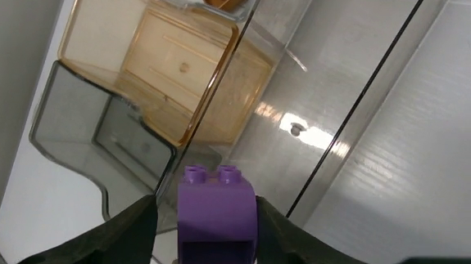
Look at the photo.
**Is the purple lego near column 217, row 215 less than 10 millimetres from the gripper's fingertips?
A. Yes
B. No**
B. No

